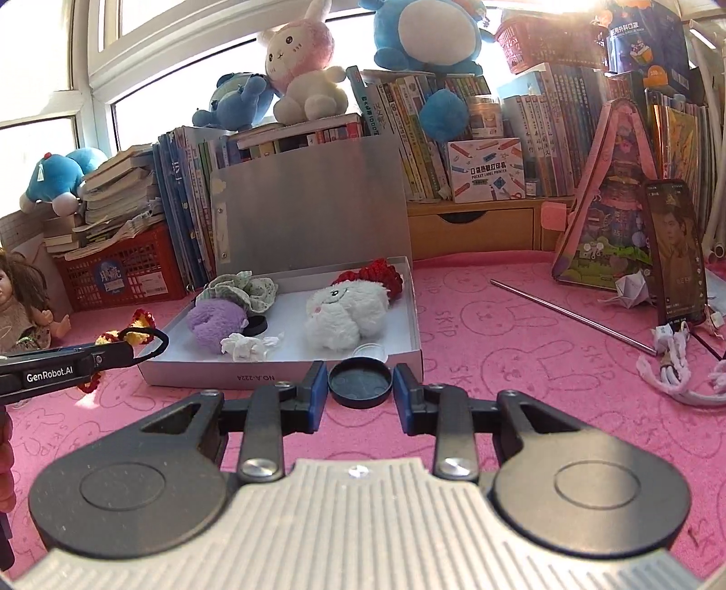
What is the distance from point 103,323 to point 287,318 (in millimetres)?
405

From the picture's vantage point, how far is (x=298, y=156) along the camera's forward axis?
0.487 metres

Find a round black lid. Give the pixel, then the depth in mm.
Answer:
[361,381], 144 mm

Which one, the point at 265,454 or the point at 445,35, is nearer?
the point at 265,454

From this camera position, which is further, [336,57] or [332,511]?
[336,57]

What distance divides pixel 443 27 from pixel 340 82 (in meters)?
0.206

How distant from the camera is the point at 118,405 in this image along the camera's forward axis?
28.3cm

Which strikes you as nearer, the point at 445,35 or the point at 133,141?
the point at 445,35

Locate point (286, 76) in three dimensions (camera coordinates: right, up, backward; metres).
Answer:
(-0.134, 0.387, -0.515)

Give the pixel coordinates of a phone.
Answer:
(676,253)

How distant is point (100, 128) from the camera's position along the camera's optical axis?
25.84 inches

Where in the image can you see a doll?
[23,303]

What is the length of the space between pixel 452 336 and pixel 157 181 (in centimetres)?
52.4

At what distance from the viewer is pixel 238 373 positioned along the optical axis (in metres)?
0.285

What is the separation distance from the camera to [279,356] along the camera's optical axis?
34.3cm

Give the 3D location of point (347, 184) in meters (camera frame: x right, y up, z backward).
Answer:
(-0.018, 0.154, -0.480)

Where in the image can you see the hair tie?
(125, 338)

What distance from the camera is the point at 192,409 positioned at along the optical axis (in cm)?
8.0

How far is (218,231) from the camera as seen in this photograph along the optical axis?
0.516 m

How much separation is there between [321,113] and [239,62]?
0.332 metres

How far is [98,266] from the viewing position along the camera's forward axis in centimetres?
55.4

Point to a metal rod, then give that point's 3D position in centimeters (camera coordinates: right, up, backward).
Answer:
(572, 315), at (23.3, -2.9, -31.8)
